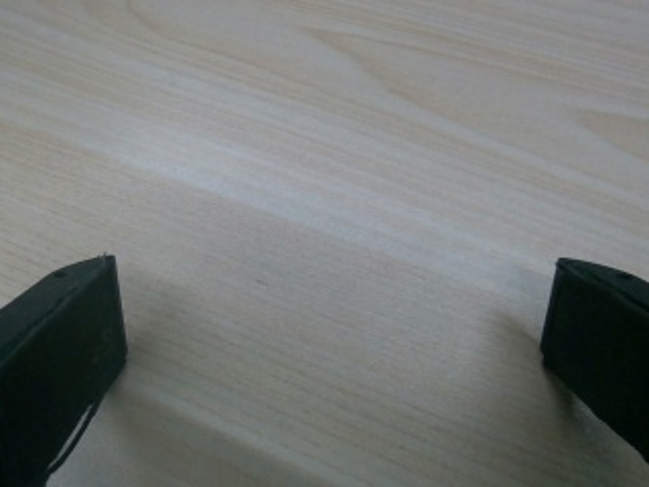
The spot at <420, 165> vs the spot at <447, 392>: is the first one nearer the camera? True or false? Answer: false
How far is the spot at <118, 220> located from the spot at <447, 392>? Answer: 8.7 centimetres
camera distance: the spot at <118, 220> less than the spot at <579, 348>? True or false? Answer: false
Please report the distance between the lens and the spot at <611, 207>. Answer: 12.0 centimetres
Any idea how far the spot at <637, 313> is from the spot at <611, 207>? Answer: 6.1 centimetres
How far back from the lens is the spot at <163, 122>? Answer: 12.4 centimetres
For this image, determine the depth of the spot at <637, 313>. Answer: 7.0 centimetres
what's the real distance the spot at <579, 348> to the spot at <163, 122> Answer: 11.4 centimetres
